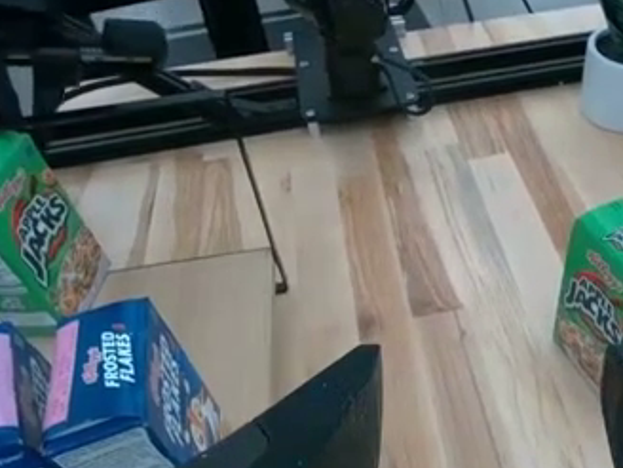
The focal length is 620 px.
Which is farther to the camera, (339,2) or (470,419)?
(339,2)

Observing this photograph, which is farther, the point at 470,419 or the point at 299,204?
the point at 299,204

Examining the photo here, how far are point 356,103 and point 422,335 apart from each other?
31.1 cm

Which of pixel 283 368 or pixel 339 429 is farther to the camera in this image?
pixel 283 368

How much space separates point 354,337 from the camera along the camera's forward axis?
0.480m

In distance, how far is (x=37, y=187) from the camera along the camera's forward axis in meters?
0.477

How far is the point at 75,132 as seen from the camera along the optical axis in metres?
0.755

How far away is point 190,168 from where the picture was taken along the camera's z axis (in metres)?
0.694

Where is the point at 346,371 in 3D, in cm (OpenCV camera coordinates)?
(0.6, 2.1, 9.3)

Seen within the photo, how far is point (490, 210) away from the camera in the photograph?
21.84 inches

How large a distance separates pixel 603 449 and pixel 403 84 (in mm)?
452

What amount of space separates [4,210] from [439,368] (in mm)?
309

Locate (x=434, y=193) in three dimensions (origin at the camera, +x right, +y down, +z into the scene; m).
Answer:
(0.119, -0.039, 0.588)

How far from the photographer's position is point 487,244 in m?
0.525

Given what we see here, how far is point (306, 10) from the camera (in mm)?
620

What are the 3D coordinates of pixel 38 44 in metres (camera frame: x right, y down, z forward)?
(-0.177, -0.125, 0.462)

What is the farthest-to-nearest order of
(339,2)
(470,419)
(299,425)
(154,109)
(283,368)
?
1. (154,109)
2. (339,2)
3. (283,368)
4. (470,419)
5. (299,425)

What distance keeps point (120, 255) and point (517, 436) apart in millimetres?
393

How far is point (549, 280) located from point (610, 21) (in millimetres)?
279

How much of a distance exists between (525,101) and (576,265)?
1.163 ft

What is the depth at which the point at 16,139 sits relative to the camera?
0.467m

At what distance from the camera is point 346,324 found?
0.491 m

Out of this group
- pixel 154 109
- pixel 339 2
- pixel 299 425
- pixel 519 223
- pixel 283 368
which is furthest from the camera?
pixel 154 109
